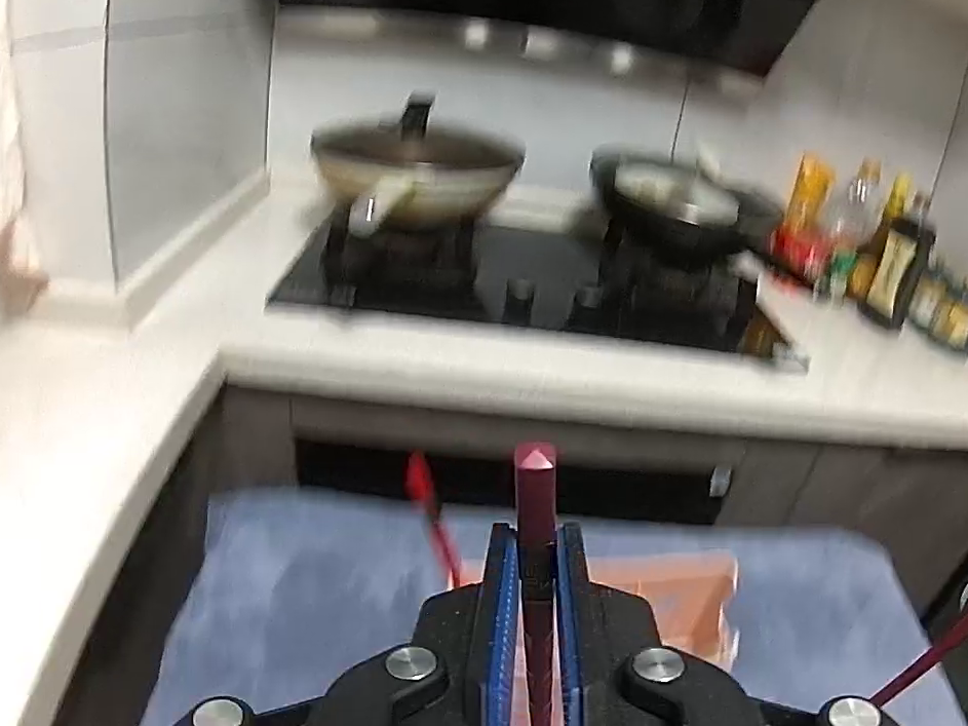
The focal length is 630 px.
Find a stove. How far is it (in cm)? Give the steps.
Location: (479, 272)
Opposite edges: (305, 246), (760, 303)
Span in the image = √((760 − 305)² + (303 − 246)²) = 459 px
Actual span ≈ 72.0 cm
Distance = focal length × actual span / span in the image = 630 × 72.0 / 459 = 98.8 cm
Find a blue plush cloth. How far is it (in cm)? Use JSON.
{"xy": [308, 582], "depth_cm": 49.3}
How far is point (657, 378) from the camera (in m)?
0.77
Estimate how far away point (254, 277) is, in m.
0.82
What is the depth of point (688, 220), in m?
0.84
